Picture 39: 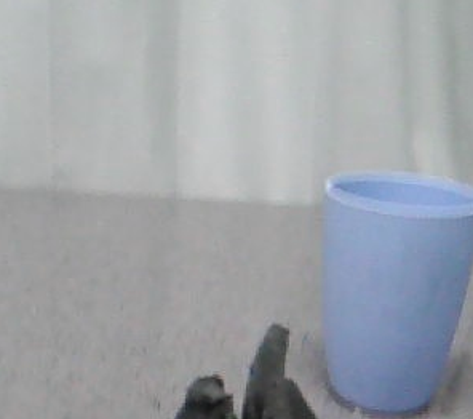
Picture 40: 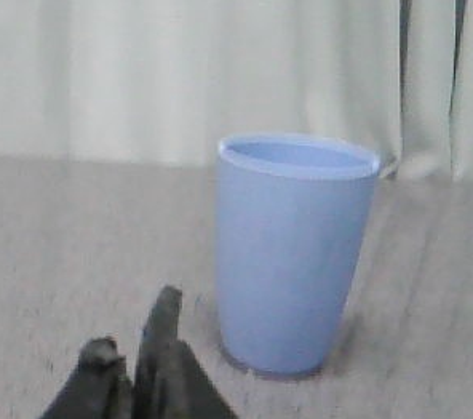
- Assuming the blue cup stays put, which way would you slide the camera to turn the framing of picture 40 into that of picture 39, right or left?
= left
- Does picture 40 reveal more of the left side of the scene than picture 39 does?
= no
